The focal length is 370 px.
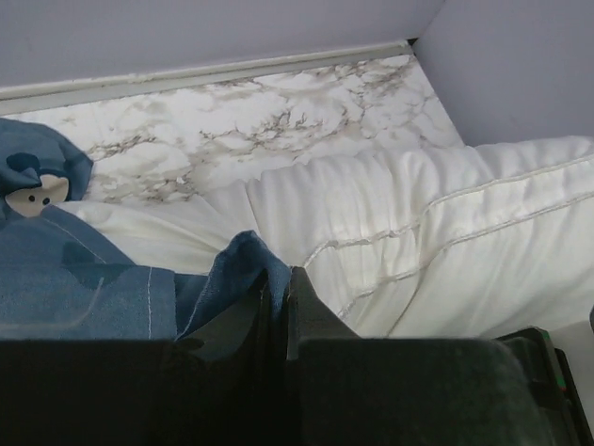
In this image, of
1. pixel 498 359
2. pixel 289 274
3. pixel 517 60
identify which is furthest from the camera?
pixel 517 60

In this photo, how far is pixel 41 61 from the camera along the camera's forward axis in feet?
1.552

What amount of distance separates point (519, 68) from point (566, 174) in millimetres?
398

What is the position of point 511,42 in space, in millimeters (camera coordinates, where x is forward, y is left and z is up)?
(606, -357, 299)

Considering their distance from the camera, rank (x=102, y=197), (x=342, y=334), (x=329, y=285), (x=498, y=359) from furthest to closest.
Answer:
(x=102, y=197) > (x=329, y=285) > (x=342, y=334) > (x=498, y=359)

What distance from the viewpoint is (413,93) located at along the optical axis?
2.282 ft

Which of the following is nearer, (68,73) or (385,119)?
(68,73)

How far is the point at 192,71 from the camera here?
572 millimetres

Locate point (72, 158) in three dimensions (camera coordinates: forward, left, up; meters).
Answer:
(0.458, 0.278, 0.080)

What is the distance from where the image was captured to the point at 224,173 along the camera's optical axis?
20.78 inches

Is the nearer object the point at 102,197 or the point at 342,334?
the point at 342,334

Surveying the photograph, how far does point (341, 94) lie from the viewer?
0.642 meters

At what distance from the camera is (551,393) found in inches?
6.47

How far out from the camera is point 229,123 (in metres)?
0.558

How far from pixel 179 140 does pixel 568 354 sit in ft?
1.622

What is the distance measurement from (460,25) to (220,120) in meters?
0.482

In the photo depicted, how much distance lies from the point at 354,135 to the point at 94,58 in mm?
395

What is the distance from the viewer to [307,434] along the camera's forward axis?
1.10 inches

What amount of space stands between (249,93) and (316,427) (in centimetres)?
60.7

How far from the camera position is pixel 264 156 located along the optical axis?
1.823ft

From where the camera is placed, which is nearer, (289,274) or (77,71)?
(289,274)

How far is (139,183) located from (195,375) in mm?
496

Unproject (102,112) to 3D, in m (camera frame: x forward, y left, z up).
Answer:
(0.507, 0.267, 0.152)
